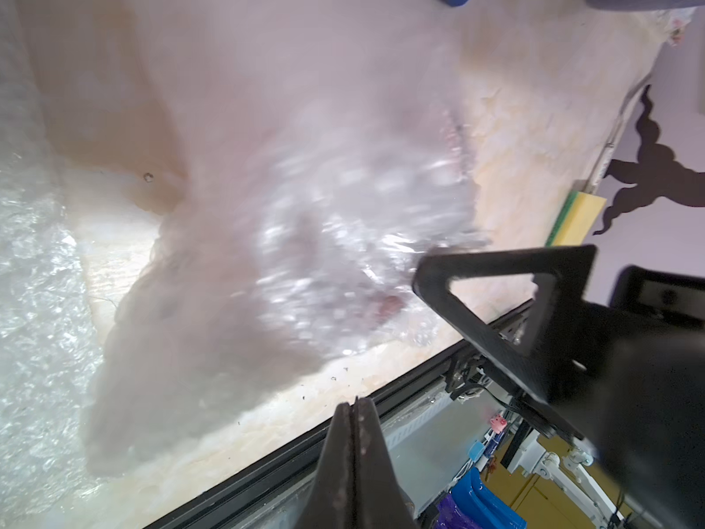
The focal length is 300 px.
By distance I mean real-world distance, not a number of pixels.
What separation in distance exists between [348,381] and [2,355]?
9.02 inches

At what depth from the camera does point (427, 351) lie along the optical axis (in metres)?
0.362

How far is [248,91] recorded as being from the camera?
5.22 inches

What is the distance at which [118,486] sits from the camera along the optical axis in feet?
0.592

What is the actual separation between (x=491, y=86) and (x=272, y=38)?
186 mm

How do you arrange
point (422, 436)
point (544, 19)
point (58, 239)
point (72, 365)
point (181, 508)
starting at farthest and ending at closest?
point (422, 436) → point (544, 19) → point (181, 508) → point (72, 365) → point (58, 239)

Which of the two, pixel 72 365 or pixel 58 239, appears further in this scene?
pixel 72 365

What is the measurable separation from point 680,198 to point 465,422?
1.736 feet

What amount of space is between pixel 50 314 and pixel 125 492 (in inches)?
5.09

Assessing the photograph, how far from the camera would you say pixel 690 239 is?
1.675 ft

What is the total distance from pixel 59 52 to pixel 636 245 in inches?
31.01

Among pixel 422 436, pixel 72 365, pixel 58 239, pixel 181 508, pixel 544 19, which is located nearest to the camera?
pixel 58 239

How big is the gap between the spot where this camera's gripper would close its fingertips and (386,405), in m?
0.280

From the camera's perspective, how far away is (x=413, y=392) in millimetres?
384

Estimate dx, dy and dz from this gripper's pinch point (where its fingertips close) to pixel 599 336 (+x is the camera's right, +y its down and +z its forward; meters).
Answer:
(0.105, -0.020, 0.029)

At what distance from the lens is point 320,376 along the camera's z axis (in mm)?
257

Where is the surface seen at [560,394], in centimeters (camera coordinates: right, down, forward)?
(9.0, 5.3, 13.1)

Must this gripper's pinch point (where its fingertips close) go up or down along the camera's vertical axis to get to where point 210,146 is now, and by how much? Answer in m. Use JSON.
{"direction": "up", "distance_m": 0.099}

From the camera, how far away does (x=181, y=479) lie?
209 millimetres

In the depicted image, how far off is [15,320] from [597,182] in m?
0.654

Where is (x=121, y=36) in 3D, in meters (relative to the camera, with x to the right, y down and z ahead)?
(-0.083, -0.076, 0.102)

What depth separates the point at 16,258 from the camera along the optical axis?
110 mm

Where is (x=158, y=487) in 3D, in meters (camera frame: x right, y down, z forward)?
(-0.130, 0.140, 0.199)

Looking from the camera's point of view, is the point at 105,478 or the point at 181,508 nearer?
the point at 105,478

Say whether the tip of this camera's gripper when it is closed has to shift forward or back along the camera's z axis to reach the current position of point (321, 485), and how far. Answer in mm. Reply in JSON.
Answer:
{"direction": "back", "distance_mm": 33}

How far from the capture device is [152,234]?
135mm

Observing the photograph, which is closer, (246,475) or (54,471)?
(54,471)
